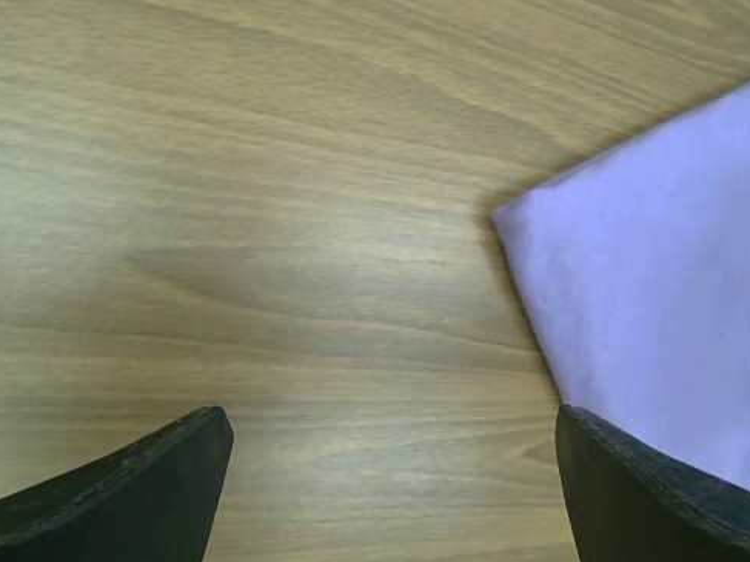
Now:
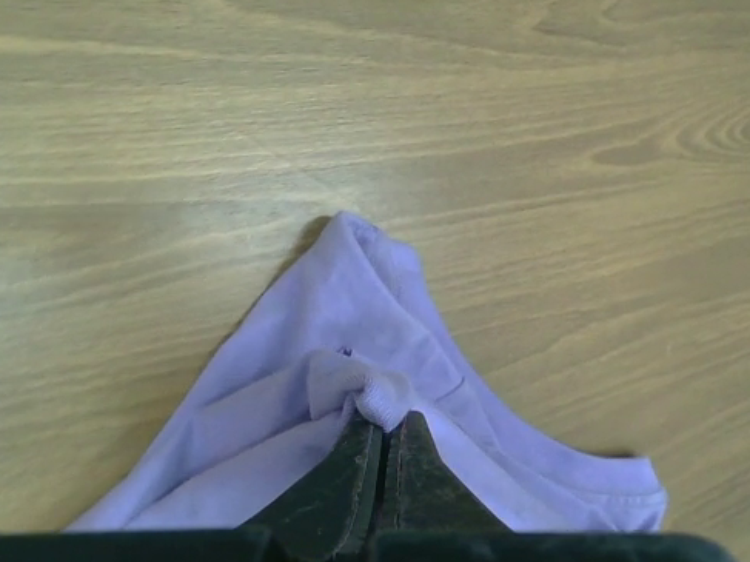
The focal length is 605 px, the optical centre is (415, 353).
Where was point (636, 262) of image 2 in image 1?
out of view
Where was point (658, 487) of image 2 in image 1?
out of view
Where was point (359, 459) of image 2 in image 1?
on the gripper
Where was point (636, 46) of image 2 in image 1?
out of view
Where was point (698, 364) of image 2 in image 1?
out of view
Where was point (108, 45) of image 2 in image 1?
out of view
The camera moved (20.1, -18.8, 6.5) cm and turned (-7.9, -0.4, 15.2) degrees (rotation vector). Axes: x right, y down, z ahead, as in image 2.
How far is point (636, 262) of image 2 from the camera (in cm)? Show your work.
In image 1: out of view, so can't triangulate
Depth ≈ 30.1 cm
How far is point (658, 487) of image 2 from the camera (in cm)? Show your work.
In image 1: out of view, so can't triangulate
Depth ≈ 31.6 cm
